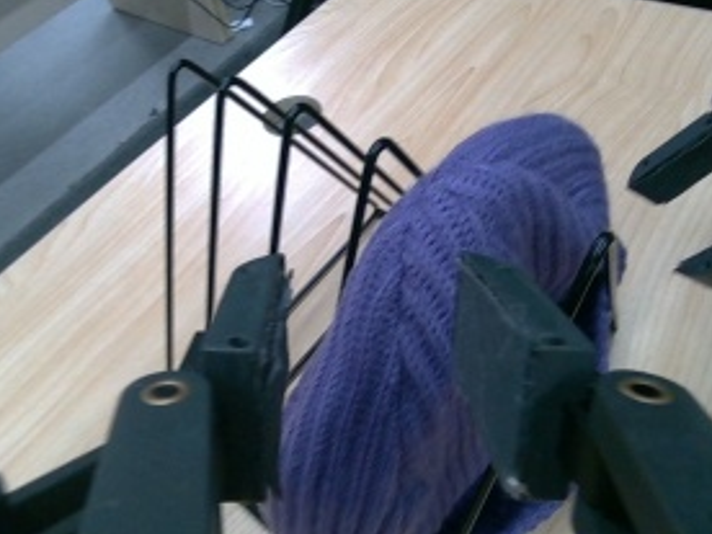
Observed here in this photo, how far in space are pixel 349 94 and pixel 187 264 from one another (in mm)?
194

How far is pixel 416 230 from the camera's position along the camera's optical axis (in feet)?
0.434

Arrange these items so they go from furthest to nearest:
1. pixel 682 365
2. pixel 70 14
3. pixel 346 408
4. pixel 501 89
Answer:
pixel 70 14 > pixel 501 89 > pixel 682 365 > pixel 346 408

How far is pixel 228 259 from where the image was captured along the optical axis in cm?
37.1

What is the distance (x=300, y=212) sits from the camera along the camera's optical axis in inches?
15.17

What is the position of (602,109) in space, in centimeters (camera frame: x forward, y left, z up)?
(40.5, -17.2, 11.0)

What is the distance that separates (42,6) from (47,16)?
0.079ft

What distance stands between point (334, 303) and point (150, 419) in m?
0.275

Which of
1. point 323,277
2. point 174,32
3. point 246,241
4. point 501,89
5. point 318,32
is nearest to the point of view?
point 323,277

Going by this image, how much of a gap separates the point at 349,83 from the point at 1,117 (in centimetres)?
149.6

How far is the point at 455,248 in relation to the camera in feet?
0.428

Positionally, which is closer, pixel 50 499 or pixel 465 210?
pixel 50 499

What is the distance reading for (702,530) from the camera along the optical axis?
0.050 meters

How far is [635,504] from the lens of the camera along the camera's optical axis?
57 mm

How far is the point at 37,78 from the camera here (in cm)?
162.3

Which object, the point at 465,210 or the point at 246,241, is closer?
the point at 465,210

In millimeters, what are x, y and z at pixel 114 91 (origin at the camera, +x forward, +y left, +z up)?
(1525, 679, 493)

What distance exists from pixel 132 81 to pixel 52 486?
1.690 meters

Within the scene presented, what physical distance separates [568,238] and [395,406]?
7.4 centimetres

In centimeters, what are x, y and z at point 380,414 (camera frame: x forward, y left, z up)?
(13.2, -0.5, -3.5)

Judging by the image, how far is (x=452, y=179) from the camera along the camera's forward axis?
138mm

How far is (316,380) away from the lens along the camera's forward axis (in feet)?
0.454

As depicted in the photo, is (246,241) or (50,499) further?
(246,241)
